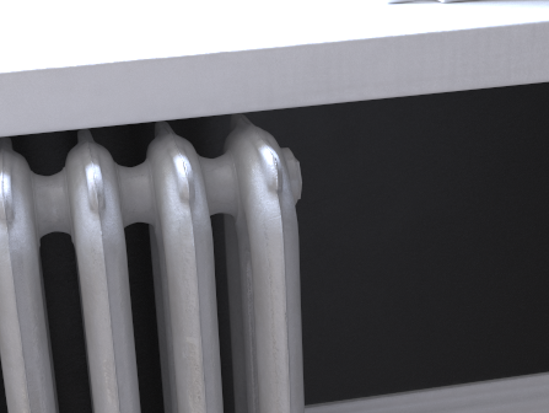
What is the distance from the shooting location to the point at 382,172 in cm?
150

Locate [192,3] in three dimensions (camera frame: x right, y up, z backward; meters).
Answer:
(-0.11, 0.26, -1.40)

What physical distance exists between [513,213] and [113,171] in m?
0.69

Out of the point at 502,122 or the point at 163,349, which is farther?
the point at 502,122

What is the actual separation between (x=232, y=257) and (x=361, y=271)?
0.31 meters

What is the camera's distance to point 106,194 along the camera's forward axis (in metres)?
1.05

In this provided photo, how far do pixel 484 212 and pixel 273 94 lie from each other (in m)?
0.54

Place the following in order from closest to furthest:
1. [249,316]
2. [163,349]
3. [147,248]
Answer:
1. [249,316]
2. [163,349]
3. [147,248]

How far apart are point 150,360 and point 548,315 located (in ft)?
1.93

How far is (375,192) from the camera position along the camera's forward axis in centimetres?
150

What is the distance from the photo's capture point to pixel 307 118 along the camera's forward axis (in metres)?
1.45

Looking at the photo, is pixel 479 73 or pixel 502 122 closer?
pixel 479 73

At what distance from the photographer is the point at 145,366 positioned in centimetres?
151

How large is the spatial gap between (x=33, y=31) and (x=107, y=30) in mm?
91

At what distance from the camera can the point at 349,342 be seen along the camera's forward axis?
5.14 feet

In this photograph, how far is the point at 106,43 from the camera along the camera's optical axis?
1155mm

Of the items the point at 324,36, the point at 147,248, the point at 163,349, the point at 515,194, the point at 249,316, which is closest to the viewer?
the point at 324,36

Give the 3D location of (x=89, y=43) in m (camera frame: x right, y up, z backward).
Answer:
(-0.20, 0.17, -1.16)

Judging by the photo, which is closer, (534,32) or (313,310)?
(534,32)

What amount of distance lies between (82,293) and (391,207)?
57 centimetres

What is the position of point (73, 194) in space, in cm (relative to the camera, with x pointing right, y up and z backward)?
(-20, 1, -107)

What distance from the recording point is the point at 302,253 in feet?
4.94

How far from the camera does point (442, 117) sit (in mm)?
1489
